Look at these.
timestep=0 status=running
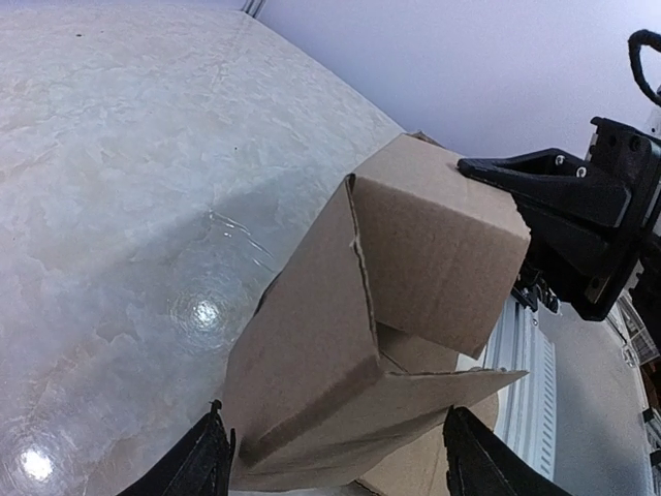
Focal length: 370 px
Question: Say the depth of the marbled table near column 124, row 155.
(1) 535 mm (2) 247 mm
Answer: (2) 247 mm

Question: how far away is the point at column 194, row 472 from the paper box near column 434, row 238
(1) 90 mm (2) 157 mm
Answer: (1) 90 mm

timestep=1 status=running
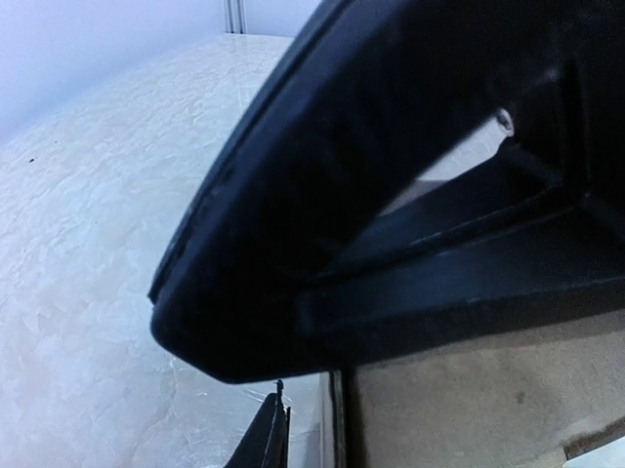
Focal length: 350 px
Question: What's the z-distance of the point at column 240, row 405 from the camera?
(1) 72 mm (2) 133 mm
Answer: (2) 133 mm

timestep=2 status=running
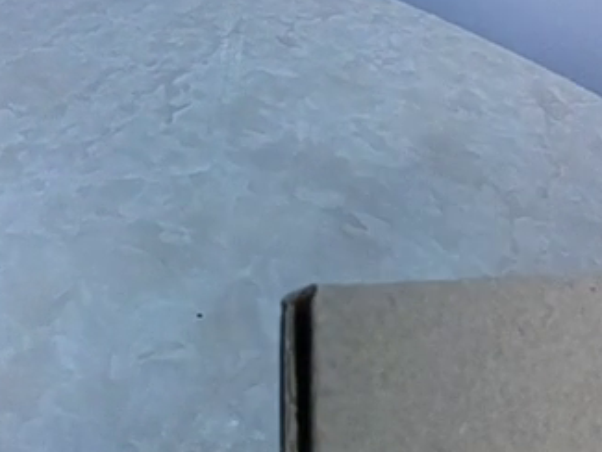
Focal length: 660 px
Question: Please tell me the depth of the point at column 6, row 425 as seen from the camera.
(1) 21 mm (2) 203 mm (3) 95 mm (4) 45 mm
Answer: (2) 203 mm

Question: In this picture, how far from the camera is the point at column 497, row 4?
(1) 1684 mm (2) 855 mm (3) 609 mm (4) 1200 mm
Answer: (3) 609 mm

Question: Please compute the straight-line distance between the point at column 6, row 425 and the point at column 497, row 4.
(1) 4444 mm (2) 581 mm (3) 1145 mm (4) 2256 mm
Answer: (2) 581 mm

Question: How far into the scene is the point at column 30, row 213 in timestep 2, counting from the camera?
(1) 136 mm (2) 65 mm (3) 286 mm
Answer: (3) 286 mm

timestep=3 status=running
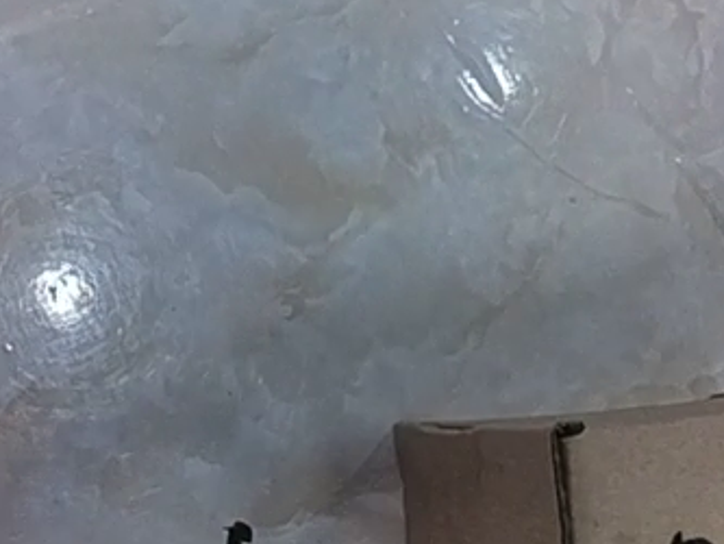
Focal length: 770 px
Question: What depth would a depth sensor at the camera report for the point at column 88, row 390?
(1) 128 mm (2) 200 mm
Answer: (2) 200 mm

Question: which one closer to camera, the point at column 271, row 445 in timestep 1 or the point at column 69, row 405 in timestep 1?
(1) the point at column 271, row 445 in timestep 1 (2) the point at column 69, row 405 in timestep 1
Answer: (1) the point at column 271, row 445 in timestep 1

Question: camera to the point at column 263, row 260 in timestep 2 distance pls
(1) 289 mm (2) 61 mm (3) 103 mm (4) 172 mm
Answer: (1) 289 mm

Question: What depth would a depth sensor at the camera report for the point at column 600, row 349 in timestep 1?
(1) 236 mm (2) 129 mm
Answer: (2) 129 mm

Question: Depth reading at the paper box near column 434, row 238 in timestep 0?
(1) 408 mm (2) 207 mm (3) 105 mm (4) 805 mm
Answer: (3) 105 mm

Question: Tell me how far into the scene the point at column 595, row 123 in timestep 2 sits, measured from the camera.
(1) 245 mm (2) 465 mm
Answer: (2) 465 mm

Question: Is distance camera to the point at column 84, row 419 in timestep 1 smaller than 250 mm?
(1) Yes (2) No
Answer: (1) Yes

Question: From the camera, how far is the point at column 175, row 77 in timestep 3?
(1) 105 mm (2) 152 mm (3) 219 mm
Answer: (3) 219 mm

